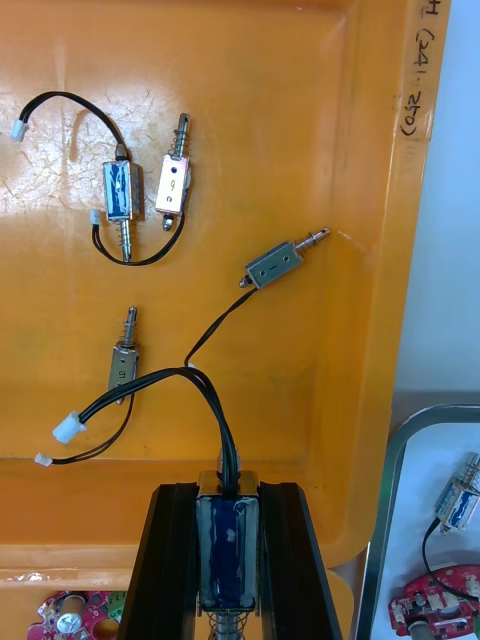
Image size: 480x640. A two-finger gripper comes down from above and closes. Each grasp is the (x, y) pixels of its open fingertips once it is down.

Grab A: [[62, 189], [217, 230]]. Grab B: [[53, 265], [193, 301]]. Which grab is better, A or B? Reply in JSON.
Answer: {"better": "A", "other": "misses"}

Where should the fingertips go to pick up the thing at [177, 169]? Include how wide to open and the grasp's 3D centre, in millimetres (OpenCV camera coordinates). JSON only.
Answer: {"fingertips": [[86, 177], [208, 201]], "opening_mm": 68, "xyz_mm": [-46, -67, 217]}

